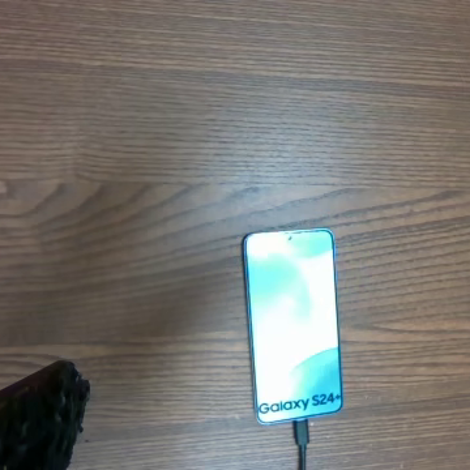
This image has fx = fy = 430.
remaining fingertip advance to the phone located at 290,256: 23.4 centimeters.
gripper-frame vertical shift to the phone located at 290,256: 9.6 centimeters down.
